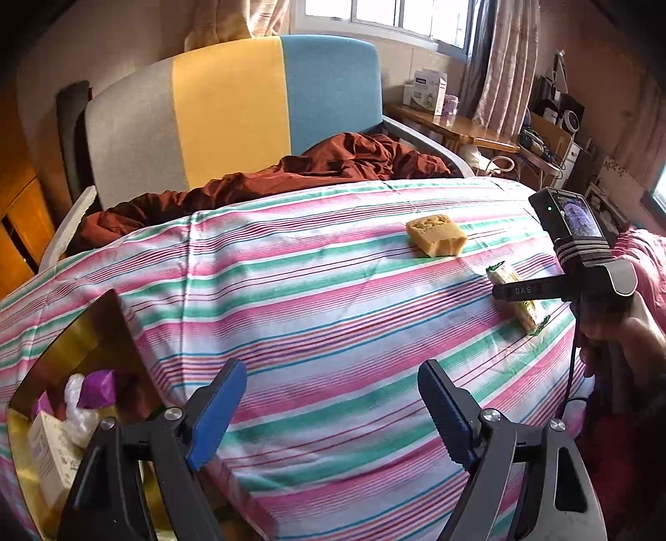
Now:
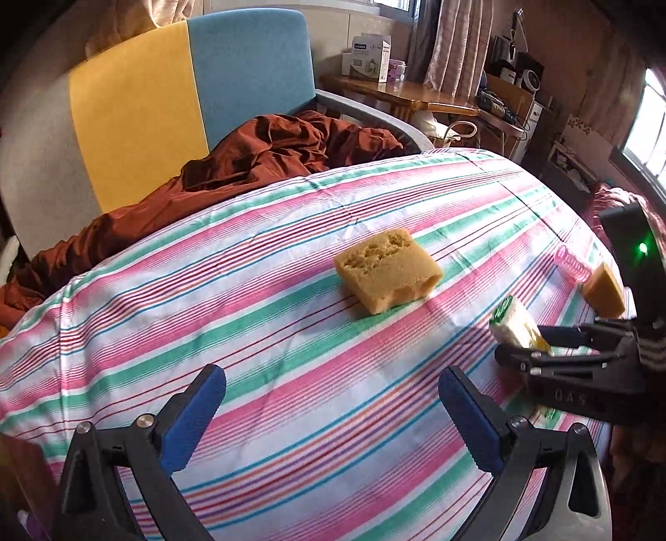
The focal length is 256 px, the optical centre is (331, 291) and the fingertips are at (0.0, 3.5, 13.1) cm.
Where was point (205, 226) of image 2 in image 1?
[319, 196]
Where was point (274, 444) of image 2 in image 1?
[367, 307]
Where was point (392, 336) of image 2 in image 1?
[436, 269]
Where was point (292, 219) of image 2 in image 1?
[377, 203]
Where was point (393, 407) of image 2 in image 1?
[437, 302]
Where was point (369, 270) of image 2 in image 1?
[426, 230]
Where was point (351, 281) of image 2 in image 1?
[416, 234]
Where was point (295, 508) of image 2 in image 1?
[376, 346]
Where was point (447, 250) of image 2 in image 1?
[472, 236]
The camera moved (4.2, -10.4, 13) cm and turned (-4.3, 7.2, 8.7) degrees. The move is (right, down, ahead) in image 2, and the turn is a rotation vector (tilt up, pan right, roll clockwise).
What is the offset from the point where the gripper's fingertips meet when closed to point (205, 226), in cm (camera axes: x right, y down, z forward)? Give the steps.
In image 1: (319, 196)
Lens distortion: too large to triangulate
Estimated depth ≈ 24.4 cm
Right of the camera ≈ -13.5 cm
Down from the camera ≈ -6.9 cm
Offset = (right, down, depth) − fingertips = (-13.5, -6.9, 24.4) − (0.0, 3.5, 13.1) = (-13.5, -10.4, 11.3) cm
Would the fingertips close on that exact spot? no
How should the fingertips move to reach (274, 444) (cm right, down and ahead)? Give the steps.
In image 1: (367, 307)
Lens distortion: too large to triangulate
Estimated depth ≈ 13.9 cm
Right of the camera ≈ -3.6 cm
Down from the camera ≈ 9.7 cm
Offset = (right, down, depth) − fingertips = (-3.6, 9.7, 13.9) − (0.0, 3.5, 13.1) = (-3.6, 6.2, 0.8) cm
Would the fingertips close on that exact spot? no
